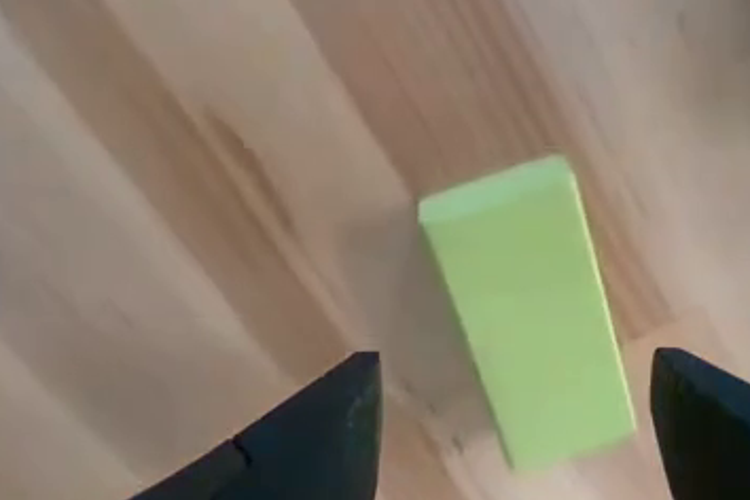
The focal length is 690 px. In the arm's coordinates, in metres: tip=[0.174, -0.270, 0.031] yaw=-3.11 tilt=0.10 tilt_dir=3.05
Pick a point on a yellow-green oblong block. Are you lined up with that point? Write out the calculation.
Yellow-green oblong block: pixel (526, 310)
Spot straight below the gripper: (498, 304)
Gap right in the image ≈ 0.005 m
Gap up in the image ≈ -0.002 m
Image right, in the arm's axes = (cos(yaw), sin(yaw)) = (cos(-3.11), sin(-3.11)) = (-1.000, -0.032)
Image up, in the arm's axes = (-sin(yaw), cos(yaw)) = (0.032, -1.000)
Move = gap right × image right + gap up × image up = 0.005 × (-1.000, -0.032) + (-0.002) × (0.032, -1.000) = (-0.005, 0.002) m
Target = tip + move = (0.174, -0.270) + (-0.005, 0.002) = (0.169, -0.268) m
Length of the move = √((-0.005)² + 0.002²) = 0.005 m
Lined up (within 0.02 m)? 0.005 < 0.02, so yes
